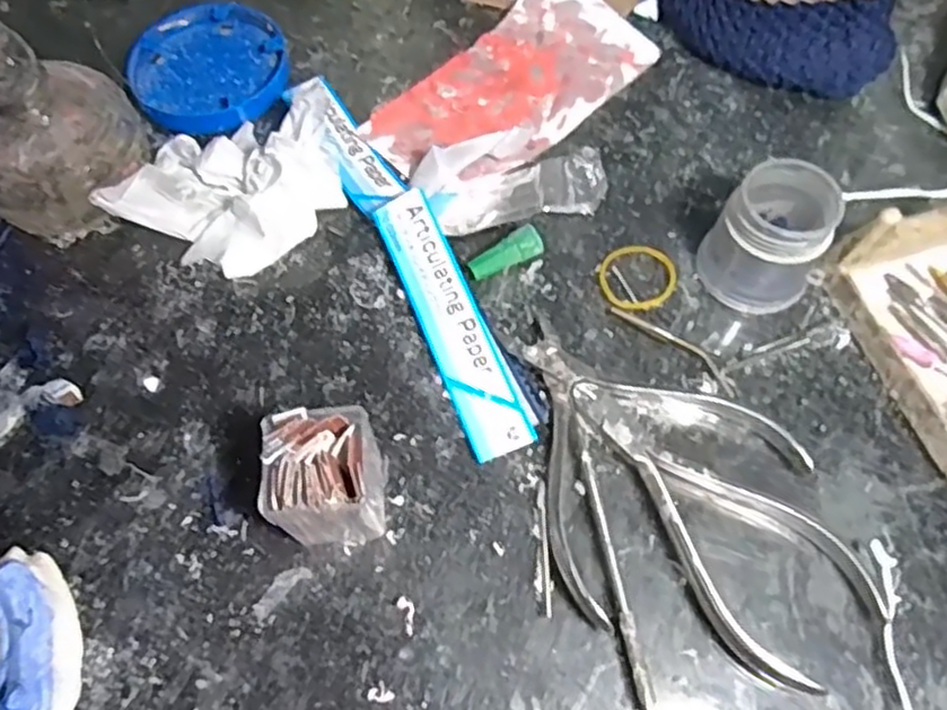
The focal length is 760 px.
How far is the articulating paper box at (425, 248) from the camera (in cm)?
30.7
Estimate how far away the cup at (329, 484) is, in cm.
26.1
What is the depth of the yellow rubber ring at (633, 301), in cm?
32.4
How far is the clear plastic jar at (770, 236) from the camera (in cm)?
30.3
